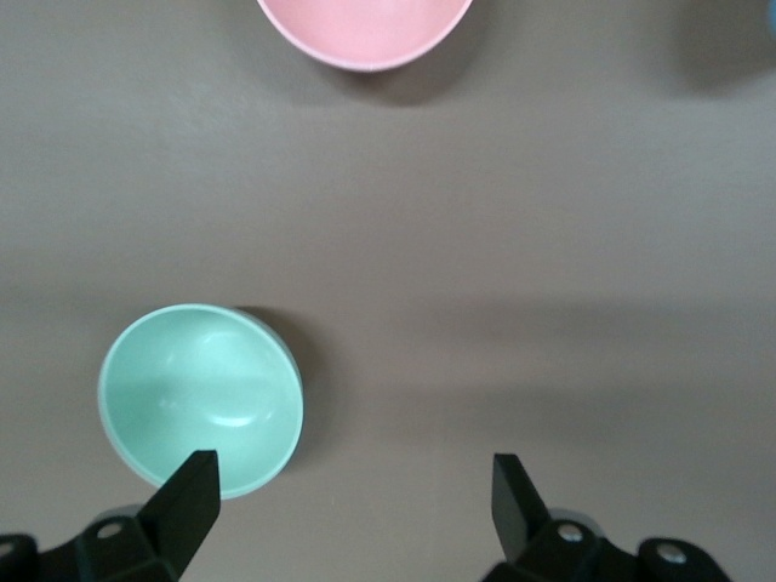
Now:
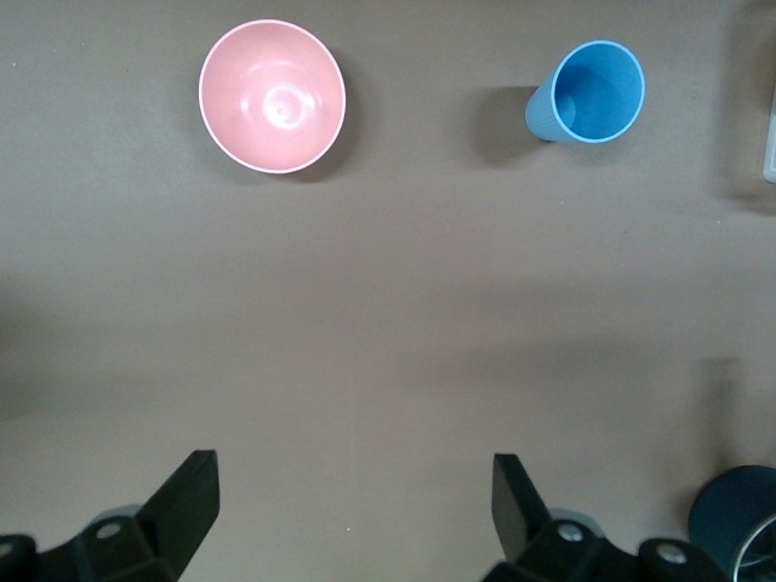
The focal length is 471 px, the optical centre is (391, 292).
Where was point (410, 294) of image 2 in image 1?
[545, 291]
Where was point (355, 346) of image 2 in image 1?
[452, 365]
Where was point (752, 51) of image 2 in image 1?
out of view
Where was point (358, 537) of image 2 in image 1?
out of view
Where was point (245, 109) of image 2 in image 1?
out of view
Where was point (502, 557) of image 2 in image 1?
on the gripper
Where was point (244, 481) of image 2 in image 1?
[269, 548]
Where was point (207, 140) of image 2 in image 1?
[255, 29]
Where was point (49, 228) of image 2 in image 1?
[16, 154]
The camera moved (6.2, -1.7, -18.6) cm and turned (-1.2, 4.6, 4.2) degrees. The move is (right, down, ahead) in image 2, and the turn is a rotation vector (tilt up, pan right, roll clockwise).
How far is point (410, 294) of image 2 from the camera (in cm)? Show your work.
In image 1: (545, 291)
Lens distortion: small
With the camera's turn undone = (545, 291) rotated by (1.2, -4.6, -4.2) degrees = (503, 272)
Shift in x = 503 - 410 = 93 px
Pixels from centre = 503 - 391 = 112 px
Depth = (focal length * move right - pixels from centre * move ahead) / shift = (471 * 6.2 - 112 * (-18.6)) / 93 = (2920.2 - (-2083.2)) / 93 = 5003.4 / 93 = 53.8 cm
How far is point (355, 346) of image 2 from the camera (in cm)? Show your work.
In image 1: (452, 365)
Lens distortion: small
With the camera's turn undone = (452, 365) rotated by (1.2, -4.6, -4.2) degrees = (419, 351)
Shift in x = 419 - 355 = 64 px
Pixels from centre = 419 - 391 = 28 px
Depth = (focal length * move right - pixels from centre * move ahead) / shift = (471 * 6.2 - 28 * (-18.6)) / 64 = (2920.2 - (-520.8)) / 64 = 3441 / 64 = 53.8 cm
